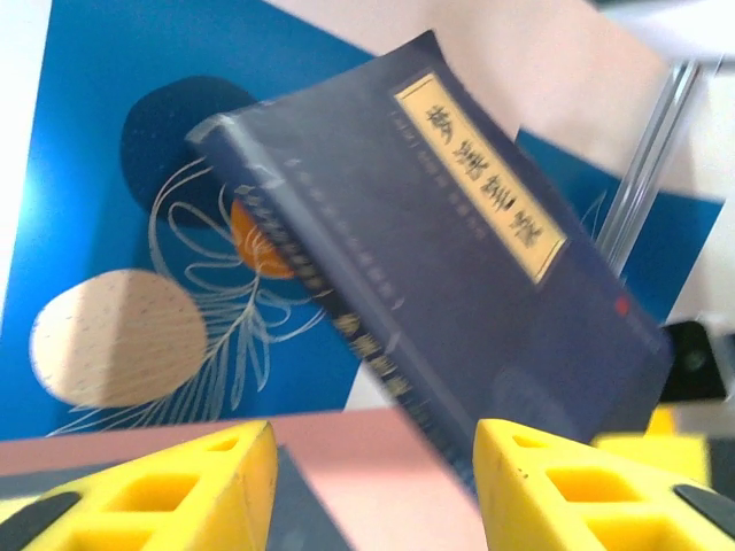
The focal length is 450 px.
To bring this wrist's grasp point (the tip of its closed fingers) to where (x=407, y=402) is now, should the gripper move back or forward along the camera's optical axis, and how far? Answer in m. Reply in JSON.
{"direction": "forward", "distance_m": 0.028}

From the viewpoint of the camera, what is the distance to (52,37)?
387 mm

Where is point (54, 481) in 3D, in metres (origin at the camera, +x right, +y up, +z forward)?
(-0.154, -0.102, 0.220)

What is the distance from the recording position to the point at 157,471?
0.071 m

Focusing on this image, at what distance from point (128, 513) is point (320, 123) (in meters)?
0.109

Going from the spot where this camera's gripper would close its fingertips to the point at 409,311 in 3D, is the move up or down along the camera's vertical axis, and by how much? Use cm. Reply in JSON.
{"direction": "up", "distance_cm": 2.4}

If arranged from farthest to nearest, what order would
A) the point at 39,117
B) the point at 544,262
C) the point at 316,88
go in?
1. the point at 39,117
2. the point at 544,262
3. the point at 316,88

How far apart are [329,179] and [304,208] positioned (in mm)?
15

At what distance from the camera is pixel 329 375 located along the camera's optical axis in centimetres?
63.3

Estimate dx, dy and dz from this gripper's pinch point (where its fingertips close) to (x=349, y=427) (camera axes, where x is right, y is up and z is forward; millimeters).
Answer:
(-17, -93, 285)

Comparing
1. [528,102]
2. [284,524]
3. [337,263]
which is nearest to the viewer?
[337,263]

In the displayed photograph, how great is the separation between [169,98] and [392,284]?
0.410 meters

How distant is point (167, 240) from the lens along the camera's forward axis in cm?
48.2

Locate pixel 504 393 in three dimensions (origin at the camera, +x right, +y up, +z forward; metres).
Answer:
(0.044, -0.038, 0.146)

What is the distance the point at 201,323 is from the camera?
529 millimetres

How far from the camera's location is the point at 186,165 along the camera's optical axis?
0.466m

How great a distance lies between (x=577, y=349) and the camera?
0.579 ft

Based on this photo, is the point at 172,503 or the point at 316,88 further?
the point at 316,88

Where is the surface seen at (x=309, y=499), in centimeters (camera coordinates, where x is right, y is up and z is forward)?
(-3.3, -12.8, 25.5)

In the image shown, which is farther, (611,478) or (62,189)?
(62,189)

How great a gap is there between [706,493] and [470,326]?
0.283 ft

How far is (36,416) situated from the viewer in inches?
19.00

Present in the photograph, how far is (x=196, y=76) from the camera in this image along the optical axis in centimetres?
44.4

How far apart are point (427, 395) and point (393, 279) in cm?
3.4

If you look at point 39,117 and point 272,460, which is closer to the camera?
point 272,460

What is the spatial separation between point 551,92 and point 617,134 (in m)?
0.166

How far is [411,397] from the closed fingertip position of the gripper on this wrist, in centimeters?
3.0
